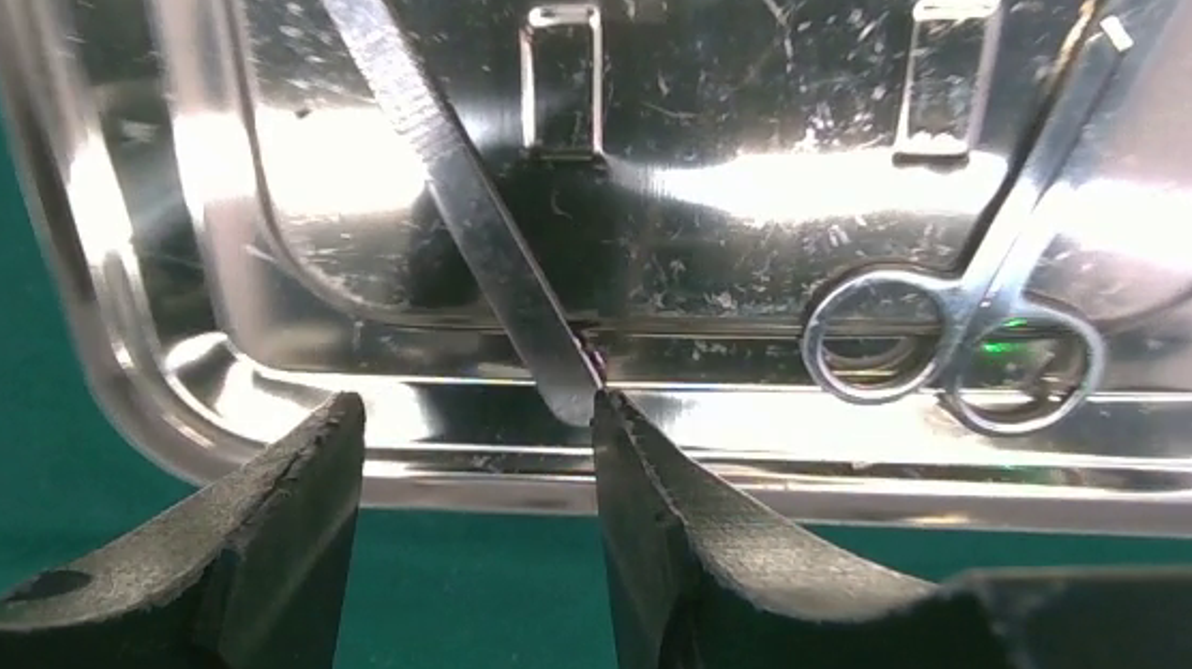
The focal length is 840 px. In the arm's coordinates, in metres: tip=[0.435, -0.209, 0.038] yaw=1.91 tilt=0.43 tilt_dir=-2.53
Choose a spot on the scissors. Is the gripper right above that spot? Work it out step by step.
Scissors: at (980, 301)
Where the gripper would land: (492, 359)
Gap right in the picture ≈ 0.086 m
Gap up in the picture ≈ 0.019 m
Picture right, in the arm's axes = (cos(yaw), sin(yaw)) = (cos(1.91), sin(1.91)) = (-0.333, 0.943)
Picture up, in the arm's axes = (-sin(yaw), cos(yaw)) = (-0.943, -0.333)
Move = gap right × picture right + gap up × picture up = 0.086 × (-0.333, 0.943) + 0.019 × (-0.943, -0.333) = (-0.047, 0.075) m
Target = tip + move = (0.435, -0.209) + (-0.047, 0.075) = (0.388, -0.134) m
Length of the move = √((-0.047)² + 0.075²) = 0.089 m
Lined up (within 0.02 m)? 0.089 ≥ 0.02, so no
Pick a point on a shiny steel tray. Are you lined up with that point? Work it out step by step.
Shiny steel tray: at (742, 1)
Where the gripper would land: (492, 359)
Gap right in the picture ≈ 0.039 m
Gap up in the picture ≈ 0.068 m
Picture right, in the arm's axes = (cos(yaw), sin(yaw)) = (cos(1.91), sin(1.91)) = (-0.333, 0.943)
Picture up, in the arm's axes = (-sin(yaw), cos(yaw)) = (-0.943, -0.333)
Move = gap right × picture right + gap up × picture up = 0.039 × (-0.333, 0.943) + 0.068 × (-0.943, -0.333) = (-0.077, 0.014) m
Target = tip + move = (0.435, -0.209) + (-0.077, 0.014) = (0.358, -0.195) m
Length of the move = √((-0.077)² + 0.014²) = 0.078 m
Lined up (within 0.02 m)? 0.078 ≥ 0.02, so no
